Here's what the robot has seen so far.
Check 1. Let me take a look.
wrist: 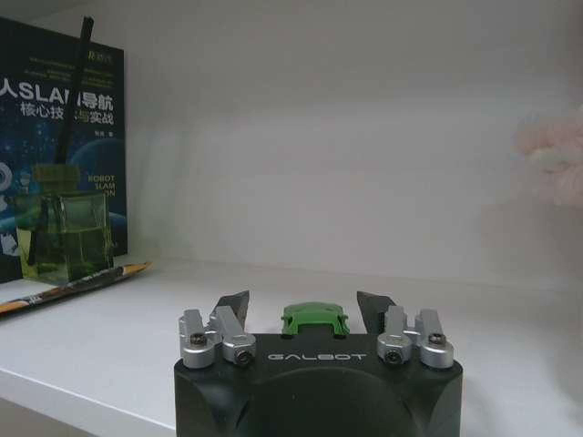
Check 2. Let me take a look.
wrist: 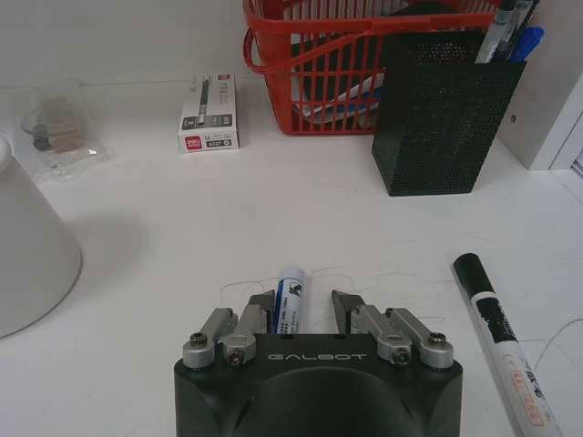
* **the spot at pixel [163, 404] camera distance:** 7.3 inches
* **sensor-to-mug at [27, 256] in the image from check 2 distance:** 8.0 inches
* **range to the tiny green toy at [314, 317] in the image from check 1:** 7.5 inches
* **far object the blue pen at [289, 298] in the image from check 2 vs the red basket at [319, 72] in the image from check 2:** The red basket
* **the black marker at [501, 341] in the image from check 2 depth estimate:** 7.6 inches
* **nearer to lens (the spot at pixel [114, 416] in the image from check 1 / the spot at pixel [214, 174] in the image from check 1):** The spot at pixel [114, 416] in the image from check 1
